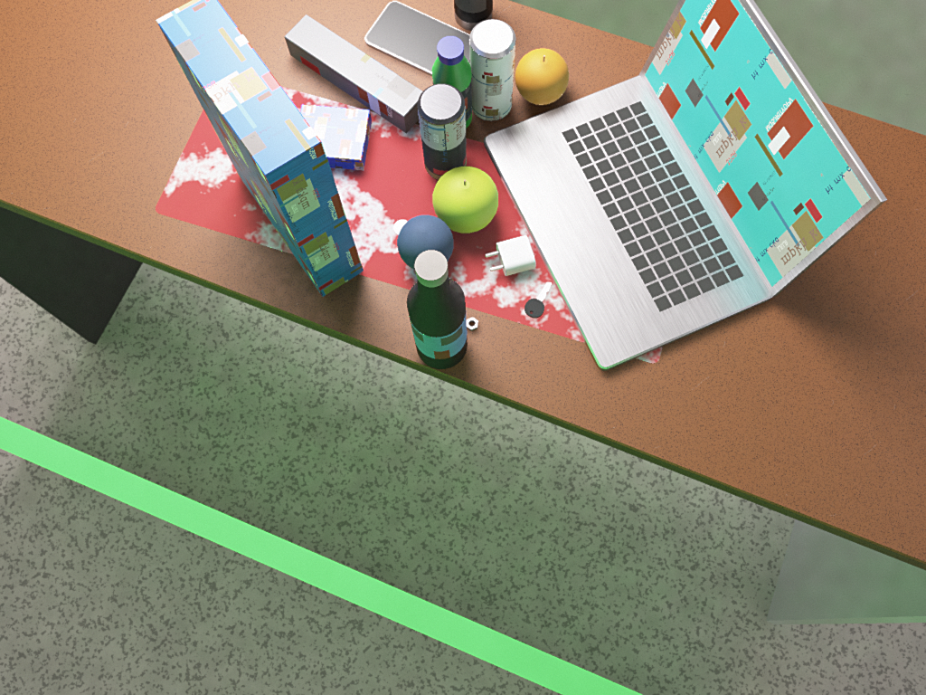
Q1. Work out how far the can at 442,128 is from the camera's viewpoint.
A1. 95.1 cm

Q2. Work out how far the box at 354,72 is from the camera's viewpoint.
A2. 107.4 cm

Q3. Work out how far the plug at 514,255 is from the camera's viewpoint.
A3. 100.9 cm

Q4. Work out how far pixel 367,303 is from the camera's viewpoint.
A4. 101.8 cm

